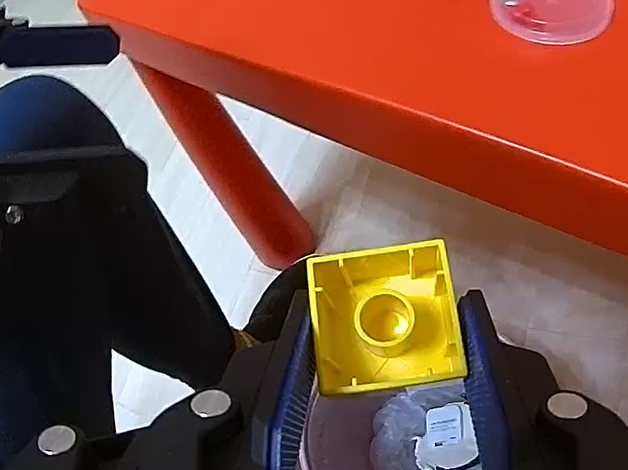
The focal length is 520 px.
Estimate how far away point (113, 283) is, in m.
0.315
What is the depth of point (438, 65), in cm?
22.9
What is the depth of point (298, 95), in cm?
25.5
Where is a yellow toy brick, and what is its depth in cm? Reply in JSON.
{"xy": [385, 321], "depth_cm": 11.3}
